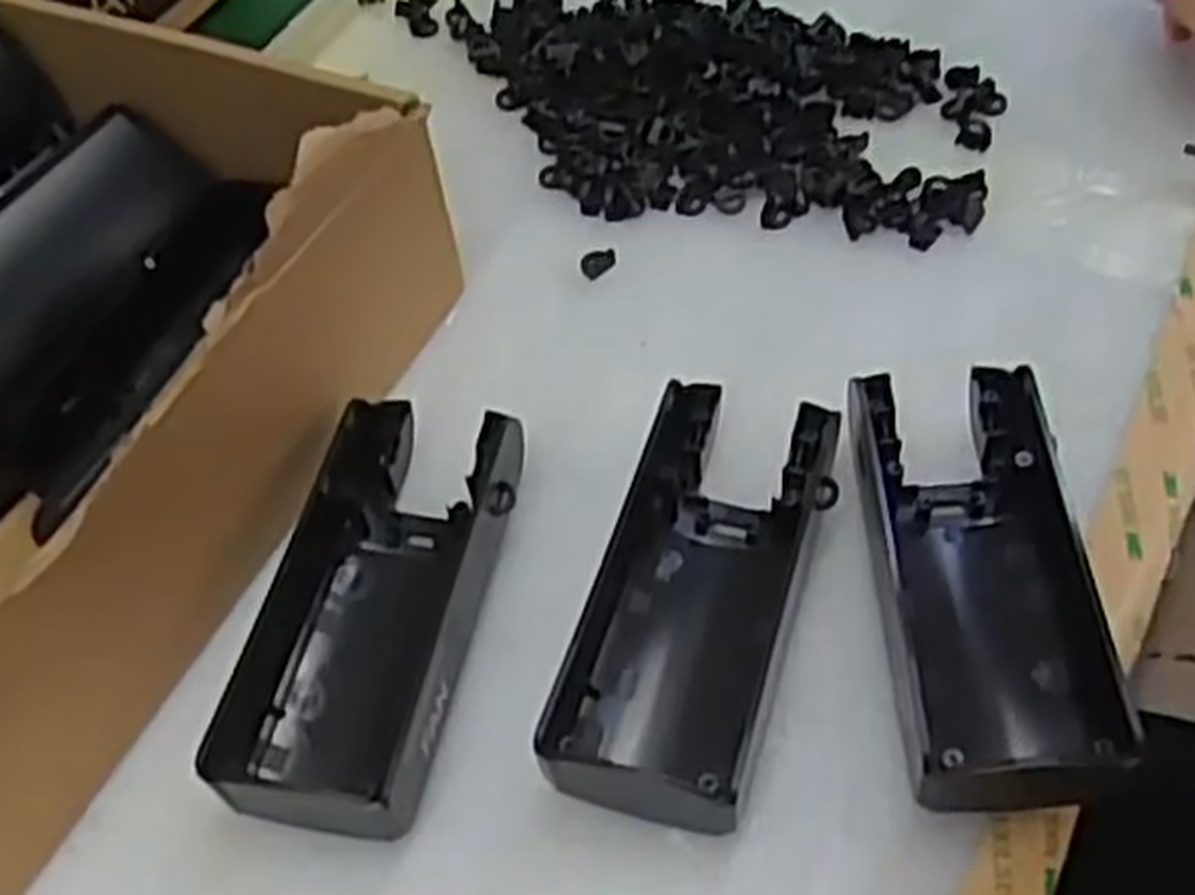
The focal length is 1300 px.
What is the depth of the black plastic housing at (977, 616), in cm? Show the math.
Endpoints: (971, 369), (1053, 808)
Real size ~ 10.3 cm
Apparent size = sqrt((1053 - 971)**2 + (808 - 369)**2) = 447 px
Depth = focal length * real size / apparent size = 1300 * 10.3 / 447 = 30.0 cm
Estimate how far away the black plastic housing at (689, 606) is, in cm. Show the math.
Endpoints: (718, 386), (592, 803)
Real size ~ 10.2 cm
Apparent size = sqrt((718 - 592)**2 + (803 - 386)**2) = 436 px
Depth = focal length * real size / apparent size = 1300 * 10.2 / 436 = 30.4 cm
